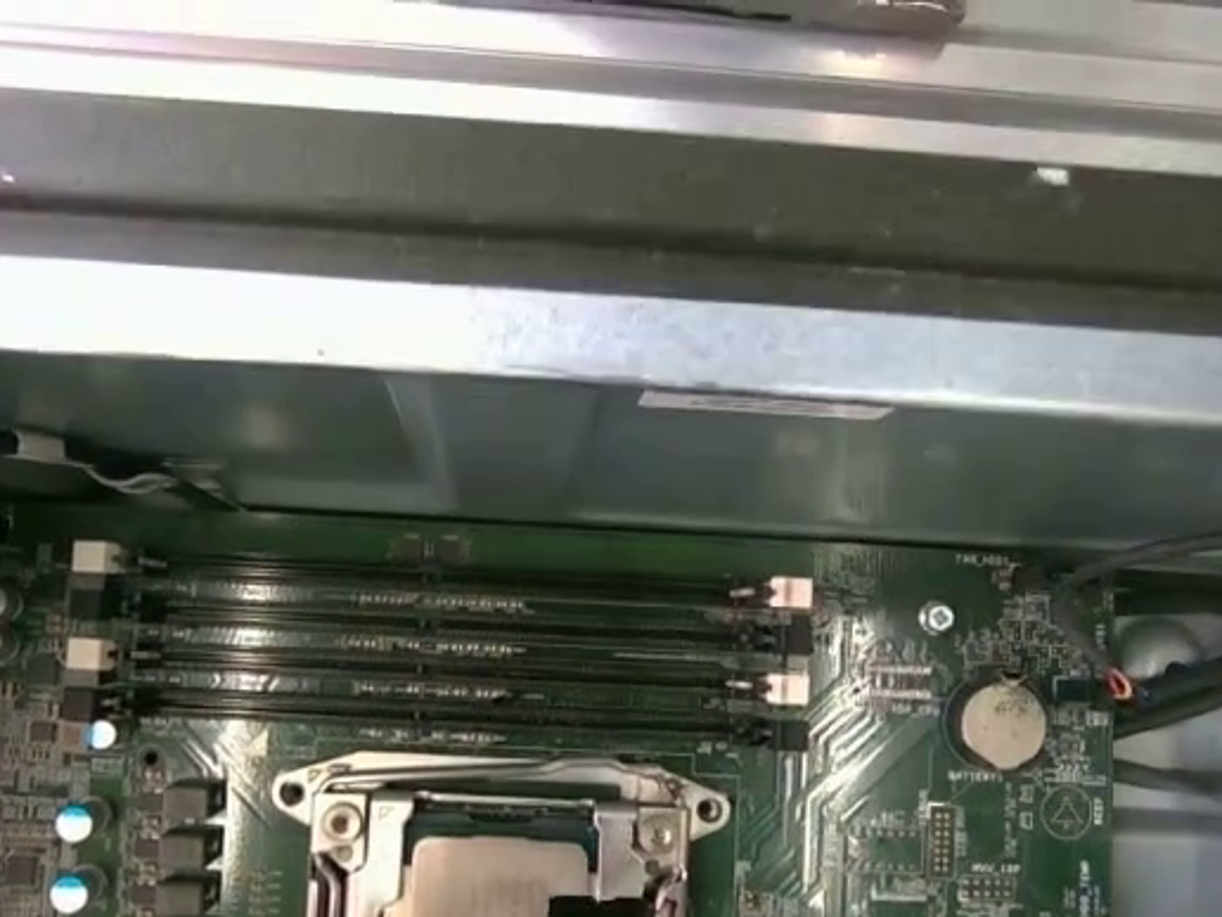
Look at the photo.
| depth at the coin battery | 21.2 cm |
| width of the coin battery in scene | 2.3 cm |
